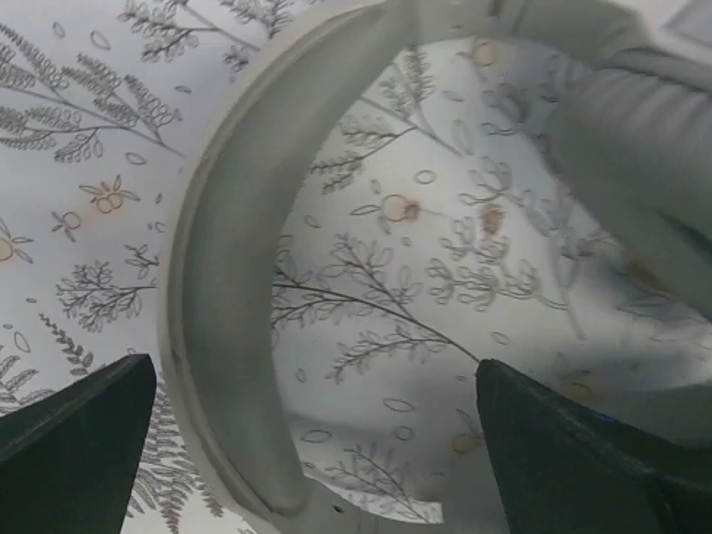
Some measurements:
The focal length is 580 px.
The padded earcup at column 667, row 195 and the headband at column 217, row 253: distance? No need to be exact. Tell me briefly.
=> It's about 11cm.
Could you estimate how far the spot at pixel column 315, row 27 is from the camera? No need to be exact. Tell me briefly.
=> Maybe 15cm.
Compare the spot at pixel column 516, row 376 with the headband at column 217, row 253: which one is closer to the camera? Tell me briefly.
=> Going with the spot at pixel column 516, row 376.
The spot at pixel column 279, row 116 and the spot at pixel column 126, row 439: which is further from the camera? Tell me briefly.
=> I'd go with the spot at pixel column 279, row 116.
